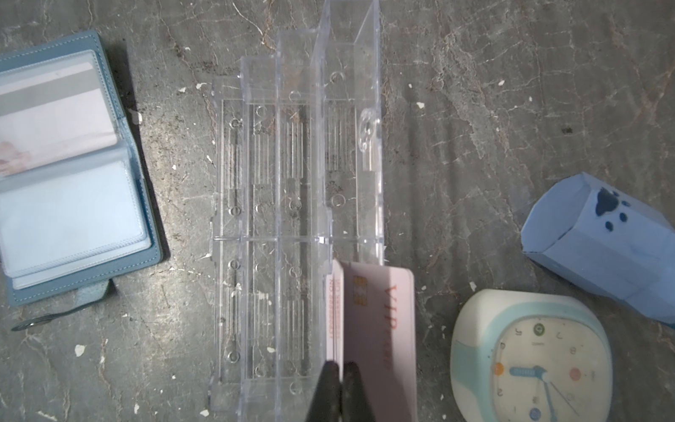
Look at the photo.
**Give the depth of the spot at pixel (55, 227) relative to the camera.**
Roughly 19.9 centimetres.

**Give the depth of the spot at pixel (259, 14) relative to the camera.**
Roughly 22.3 centimetres.

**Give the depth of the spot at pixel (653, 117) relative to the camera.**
Roughly 23.1 centimetres.

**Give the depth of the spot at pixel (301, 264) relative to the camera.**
Roughly 21.2 centimetres.

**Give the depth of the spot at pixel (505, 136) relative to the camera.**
Roughly 22.5 centimetres.

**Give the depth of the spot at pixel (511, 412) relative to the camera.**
Roughly 18.3 centimetres.

